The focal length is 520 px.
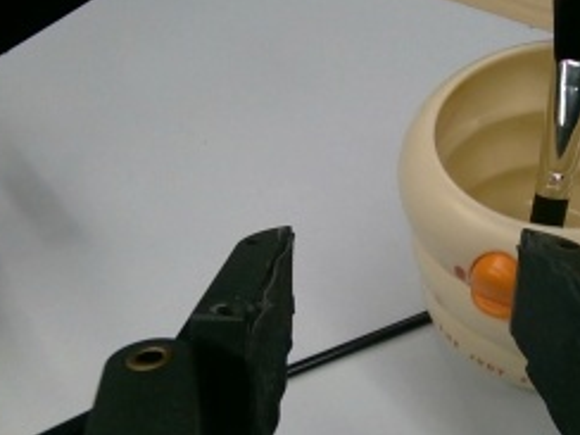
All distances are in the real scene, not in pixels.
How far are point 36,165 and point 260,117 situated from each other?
6.90 inches

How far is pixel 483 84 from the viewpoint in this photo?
180 mm

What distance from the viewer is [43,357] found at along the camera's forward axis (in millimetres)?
292

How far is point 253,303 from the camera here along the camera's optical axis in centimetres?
7.5

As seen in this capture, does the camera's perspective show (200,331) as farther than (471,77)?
No

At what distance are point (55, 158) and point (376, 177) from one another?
24.8cm

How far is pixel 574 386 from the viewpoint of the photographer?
0.07 m

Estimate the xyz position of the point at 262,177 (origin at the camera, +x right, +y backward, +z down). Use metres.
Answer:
(-0.016, -0.321, -0.024)

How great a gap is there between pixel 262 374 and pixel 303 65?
32.8cm

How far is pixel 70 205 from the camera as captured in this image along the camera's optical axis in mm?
364

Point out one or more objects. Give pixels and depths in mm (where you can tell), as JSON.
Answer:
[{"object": "big brush", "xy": [578, 74], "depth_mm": 156}, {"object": "thin brush", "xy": [355, 345], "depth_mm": 230}, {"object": "pot", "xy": [576, 229]}]

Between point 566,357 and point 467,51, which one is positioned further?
point 467,51

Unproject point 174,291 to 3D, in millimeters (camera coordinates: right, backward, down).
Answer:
(-61, -289, 40)

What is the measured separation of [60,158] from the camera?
1.316 feet

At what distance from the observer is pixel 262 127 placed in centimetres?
34.9

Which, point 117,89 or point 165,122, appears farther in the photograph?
point 117,89

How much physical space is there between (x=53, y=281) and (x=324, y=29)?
0.841ft

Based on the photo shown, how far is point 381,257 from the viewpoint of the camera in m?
0.26
